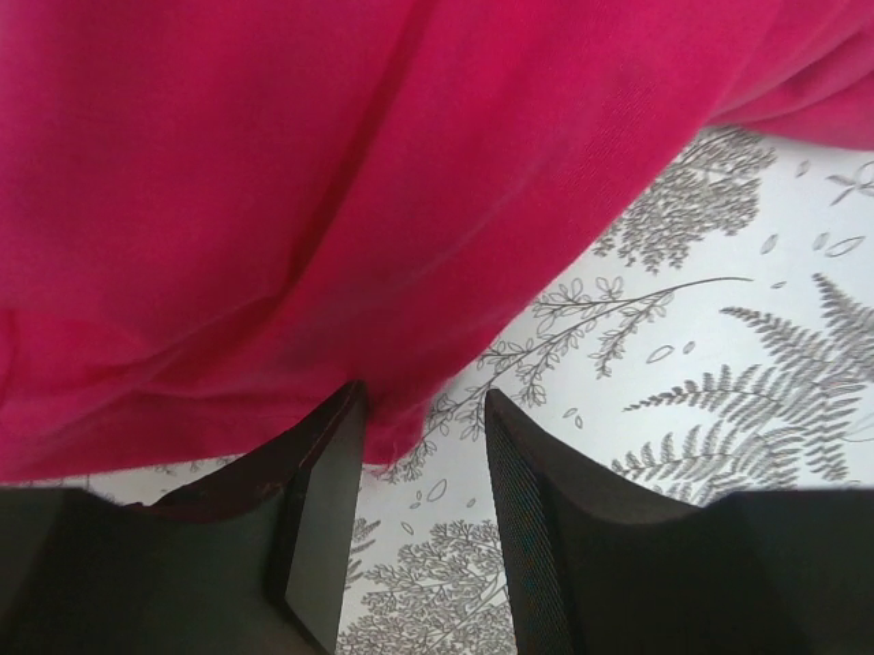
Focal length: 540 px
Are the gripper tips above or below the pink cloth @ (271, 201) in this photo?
below
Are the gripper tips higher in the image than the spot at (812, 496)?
yes
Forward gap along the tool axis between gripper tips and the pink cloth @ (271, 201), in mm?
12 mm
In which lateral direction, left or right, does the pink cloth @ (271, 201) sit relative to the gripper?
left
